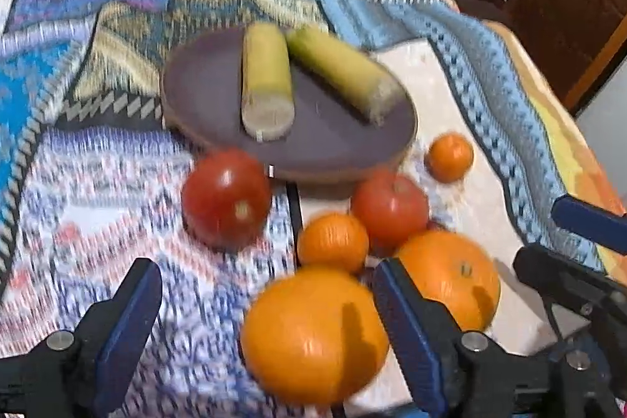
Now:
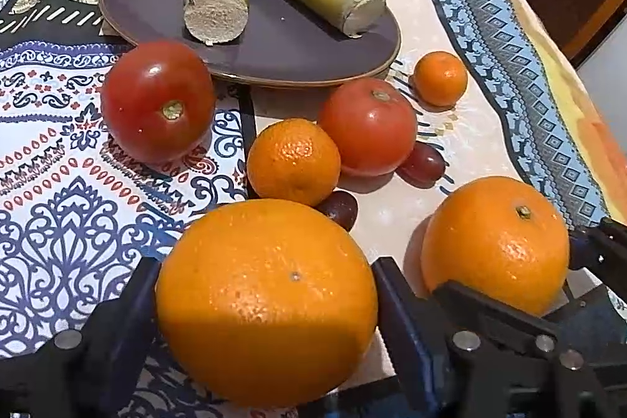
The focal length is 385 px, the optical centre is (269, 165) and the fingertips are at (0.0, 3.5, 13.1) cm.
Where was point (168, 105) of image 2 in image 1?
[238, 205]
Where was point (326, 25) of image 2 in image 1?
[354, 111]
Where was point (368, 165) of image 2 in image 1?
[390, 241]
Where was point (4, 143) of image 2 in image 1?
[92, 224]
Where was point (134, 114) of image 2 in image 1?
[210, 211]
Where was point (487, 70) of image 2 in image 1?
[493, 140]
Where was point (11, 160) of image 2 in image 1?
[101, 240]
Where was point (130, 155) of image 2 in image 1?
[202, 238]
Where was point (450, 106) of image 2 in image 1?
[458, 181]
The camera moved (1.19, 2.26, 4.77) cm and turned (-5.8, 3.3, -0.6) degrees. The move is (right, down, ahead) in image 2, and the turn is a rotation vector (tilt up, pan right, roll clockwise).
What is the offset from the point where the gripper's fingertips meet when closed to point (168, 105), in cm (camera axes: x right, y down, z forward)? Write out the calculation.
Same point in image 1: (238, 205)
Lens distortion: small
Corrected for the turn = (238, 205) rotated by (5.8, -3.3, 0.6) degrees = (216, 166)
Disparity in y = 166 - 105 = 61 px
Pixels from centre = 166 - 165 = 1 px
Depth = (focal length * move down - pixels from centre * move ahead) / disparity = (385 * 2.26 - 1 * 4.77) / 61 = (870.1 - 4.77) / 61 = 865.33 / 61 = 14.2 cm
Right of the camera ~ -3.9 cm
Down from the camera ~ -2.3 cm
From the fingertips = (right, down, depth) - fingertips = (-3.9, -2.3, 14.2) - (0.0, 3.5, 13.1) = (-3.9, -5.8, 1.1) cm
Between the fingers? no
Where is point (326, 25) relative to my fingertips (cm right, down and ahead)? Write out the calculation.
Same point in image 1: (354, 111)
Lens distortion: too large to triangulate
Depth by eye ~ 24.1 cm
Right of the camera ~ 3.7 cm
Down from the camera ~ -9.2 cm
From the fingertips = (right, down, depth) - fingertips = (3.7, -9.2, 24.1) - (0.0, 3.5, 13.1) = (3.7, -12.7, 11.0) cm
Between the fingers? no
